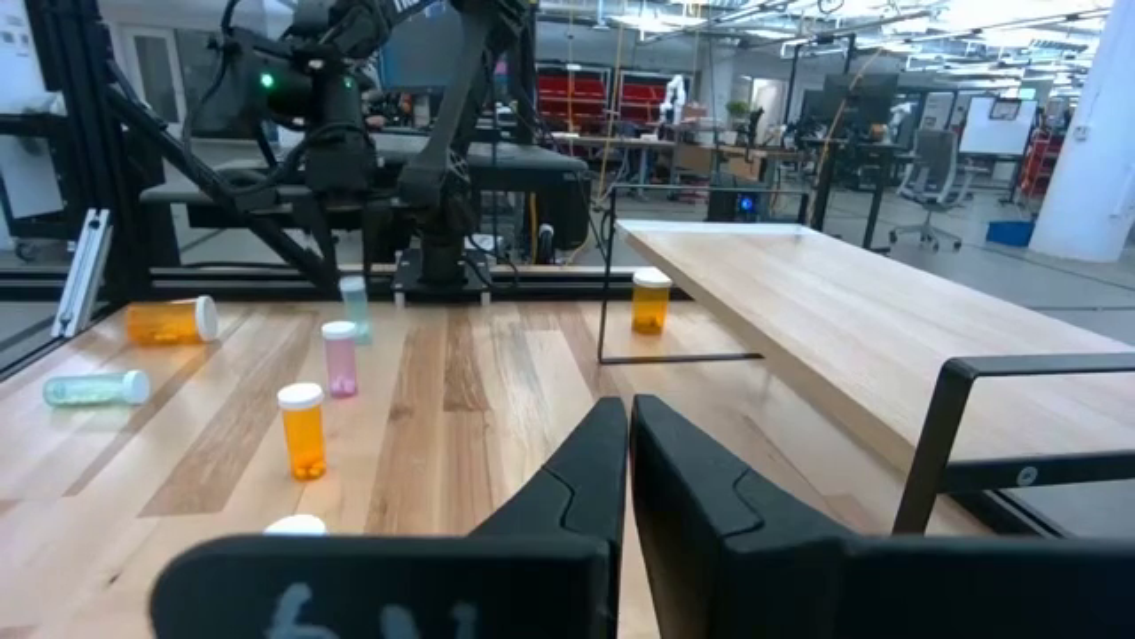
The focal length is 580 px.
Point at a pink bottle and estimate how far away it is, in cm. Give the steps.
Position in the image: (341, 331)
Opposite edges: (338, 321), (340, 396)
Size in the image = sqrt((340 - 338)**2 + (396 - 321)**2) = 75 px
Physical size ~ 6.6 cm
Distance = focal length * physical size / size in the image = 580 * 6.6 / 75 = 51.0 cm
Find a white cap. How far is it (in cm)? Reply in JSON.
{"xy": [302, 396], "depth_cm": 36.6}
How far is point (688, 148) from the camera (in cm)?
388.1
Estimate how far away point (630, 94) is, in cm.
384.0
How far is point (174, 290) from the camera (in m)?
0.677
